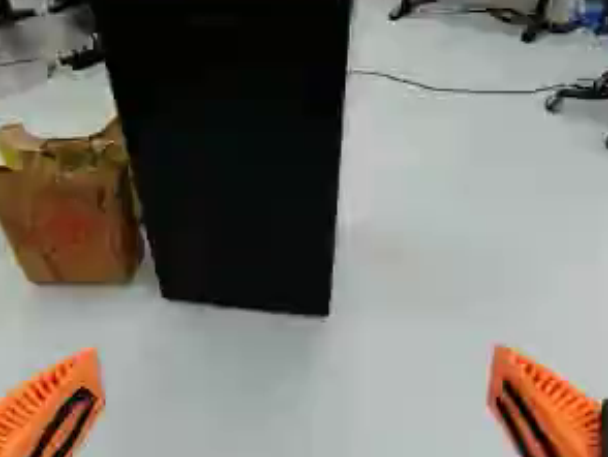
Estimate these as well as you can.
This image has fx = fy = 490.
Q: Checking: how far is the spot at (89, 433) from my camera right now?
A: about 0.99 meters
Q: Checking: how far is the spot at (555, 364) from my camera right now?
A: about 1.15 meters
Q: Checking: how far is the spot at (38, 305) from my camera right now?
A: about 1.27 meters
Q: Checking: how far is the spot at (501, 176) from my camera right now?
A: about 1.78 meters
